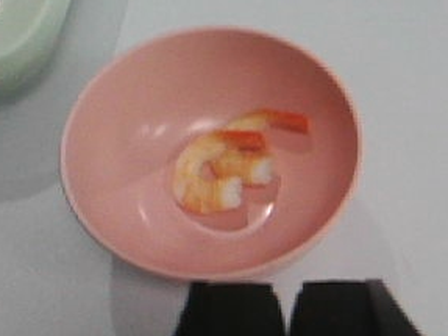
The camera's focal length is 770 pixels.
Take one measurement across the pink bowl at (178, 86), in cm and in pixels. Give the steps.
Physical span: about 13.2 cm
Edge pixels: (61, 153), (359, 153)
Apparent span = 359 - 61 = 298 px
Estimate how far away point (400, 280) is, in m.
0.367
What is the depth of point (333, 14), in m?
0.457
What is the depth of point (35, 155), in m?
0.405
